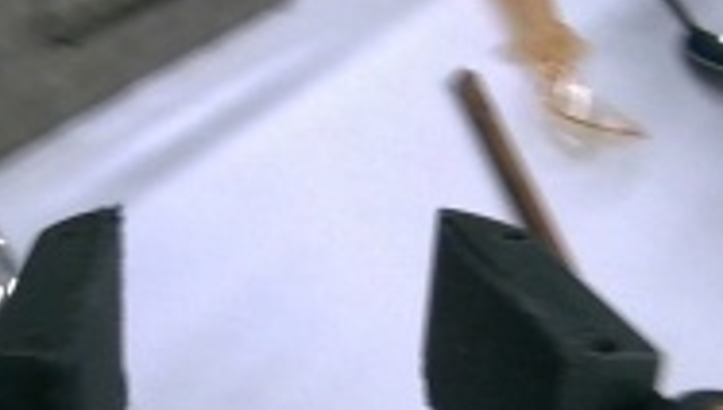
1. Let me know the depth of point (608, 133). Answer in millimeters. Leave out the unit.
295
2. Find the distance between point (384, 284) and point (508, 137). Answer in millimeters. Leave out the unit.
80
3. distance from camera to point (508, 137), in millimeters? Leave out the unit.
276
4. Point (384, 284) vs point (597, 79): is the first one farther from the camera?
No.
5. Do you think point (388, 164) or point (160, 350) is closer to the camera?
point (160, 350)
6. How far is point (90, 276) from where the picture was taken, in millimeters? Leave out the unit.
84
